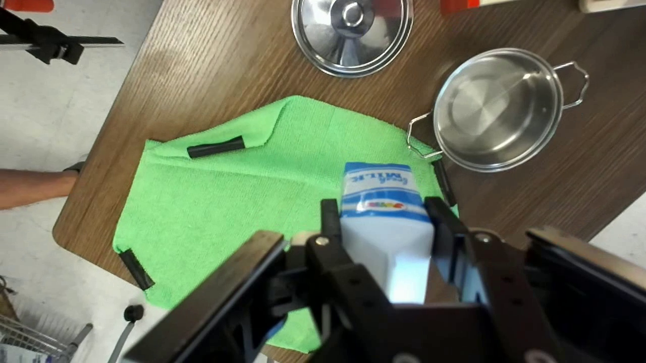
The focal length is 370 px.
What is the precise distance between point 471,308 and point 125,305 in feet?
4.625

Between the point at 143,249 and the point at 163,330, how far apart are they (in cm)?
33.2

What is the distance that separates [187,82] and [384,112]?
0.172 meters

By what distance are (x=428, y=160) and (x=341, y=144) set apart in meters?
0.080

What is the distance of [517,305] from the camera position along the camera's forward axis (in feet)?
0.282

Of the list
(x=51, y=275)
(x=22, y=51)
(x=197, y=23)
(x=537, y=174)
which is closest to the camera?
(x=197, y=23)

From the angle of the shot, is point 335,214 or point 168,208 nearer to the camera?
point 335,214

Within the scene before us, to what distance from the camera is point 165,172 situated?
0.347 metres

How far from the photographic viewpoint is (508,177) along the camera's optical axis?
0.341 metres

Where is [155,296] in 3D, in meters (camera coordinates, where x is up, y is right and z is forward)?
(-0.121, -0.179, 0.394)

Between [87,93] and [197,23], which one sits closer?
[197,23]

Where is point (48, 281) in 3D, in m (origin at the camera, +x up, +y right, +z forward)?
(-0.320, -0.899, 1.210)

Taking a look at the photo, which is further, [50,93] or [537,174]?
[50,93]

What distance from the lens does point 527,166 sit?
0.337 meters

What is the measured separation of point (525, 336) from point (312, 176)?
260 mm

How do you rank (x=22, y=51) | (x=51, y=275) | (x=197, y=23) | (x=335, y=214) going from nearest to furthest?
1. (x=335, y=214)
2. (x=197, y=23)
3. (x=22, y=51)
4. (x=51, y=275)

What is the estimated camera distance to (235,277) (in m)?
0.102

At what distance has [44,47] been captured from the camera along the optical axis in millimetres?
364

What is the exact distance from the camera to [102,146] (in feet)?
1.121

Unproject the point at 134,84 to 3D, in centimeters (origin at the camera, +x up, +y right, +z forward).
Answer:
(8.5, -16.4, 32.1)

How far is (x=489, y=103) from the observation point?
1.032ft

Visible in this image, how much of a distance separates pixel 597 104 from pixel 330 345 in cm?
34.6

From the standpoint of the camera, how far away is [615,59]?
0.303 meters
